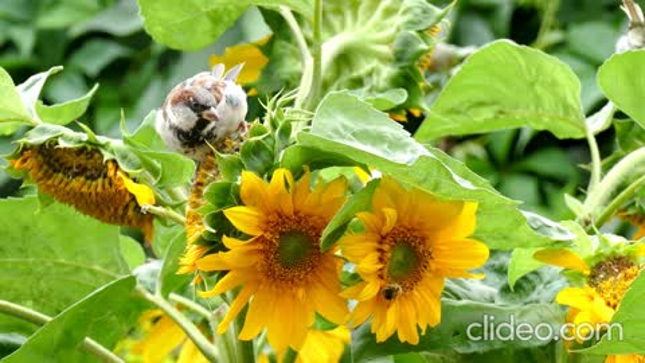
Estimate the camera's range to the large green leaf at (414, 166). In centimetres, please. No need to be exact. roughly 137 cm
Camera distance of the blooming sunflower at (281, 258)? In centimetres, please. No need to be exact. roughly 148 cm
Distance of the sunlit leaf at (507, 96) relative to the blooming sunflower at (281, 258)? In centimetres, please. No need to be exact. roughly 33 cm
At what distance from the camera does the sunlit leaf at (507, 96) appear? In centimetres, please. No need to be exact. roughly 172 cm
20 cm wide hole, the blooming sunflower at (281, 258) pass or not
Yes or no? yes
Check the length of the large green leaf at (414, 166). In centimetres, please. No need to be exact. roughly 19 cm
